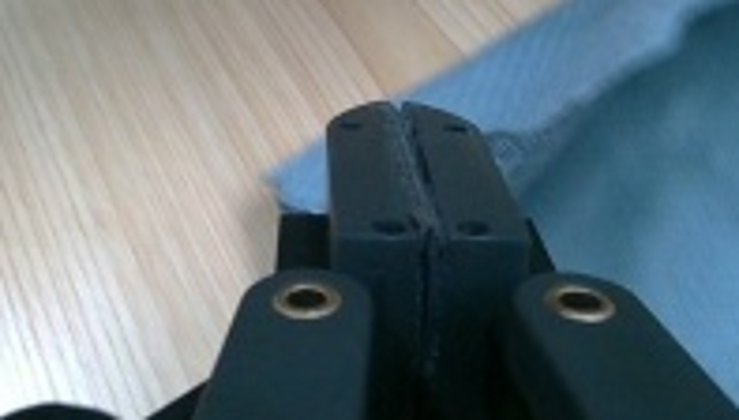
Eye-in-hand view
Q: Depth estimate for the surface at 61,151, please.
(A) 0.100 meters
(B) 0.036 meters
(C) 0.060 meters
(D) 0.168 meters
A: D
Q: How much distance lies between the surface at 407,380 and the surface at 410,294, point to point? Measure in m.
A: 0.009 meters
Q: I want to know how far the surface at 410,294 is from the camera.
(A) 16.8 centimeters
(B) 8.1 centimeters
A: B
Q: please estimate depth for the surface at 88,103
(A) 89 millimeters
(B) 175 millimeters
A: B
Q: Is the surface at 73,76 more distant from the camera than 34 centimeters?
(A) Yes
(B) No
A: B
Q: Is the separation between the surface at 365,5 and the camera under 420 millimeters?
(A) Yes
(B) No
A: A
